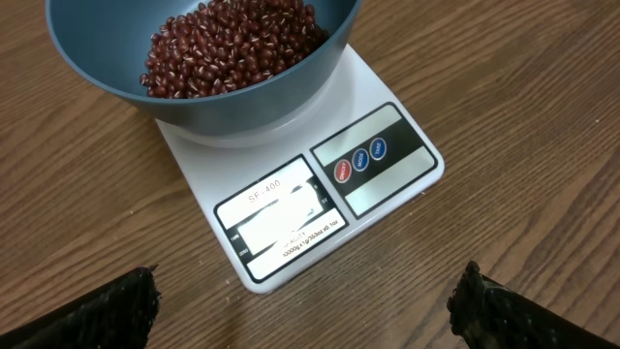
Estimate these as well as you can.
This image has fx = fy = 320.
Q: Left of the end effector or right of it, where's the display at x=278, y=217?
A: left
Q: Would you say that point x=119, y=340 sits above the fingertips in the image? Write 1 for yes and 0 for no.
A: 0
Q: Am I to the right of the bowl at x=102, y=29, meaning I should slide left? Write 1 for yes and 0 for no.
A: 1
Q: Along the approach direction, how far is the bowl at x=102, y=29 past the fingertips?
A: 13.6cm
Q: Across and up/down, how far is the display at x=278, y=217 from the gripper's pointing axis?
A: 2.0cm to the left / 3.9cm down
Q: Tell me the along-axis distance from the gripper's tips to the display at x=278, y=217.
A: 9.6cm
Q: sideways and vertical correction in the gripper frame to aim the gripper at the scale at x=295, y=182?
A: 0.9cm to the left / 2.2cm down
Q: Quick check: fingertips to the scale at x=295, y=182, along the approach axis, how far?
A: 11.1cm
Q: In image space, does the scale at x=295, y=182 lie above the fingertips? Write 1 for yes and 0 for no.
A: 1
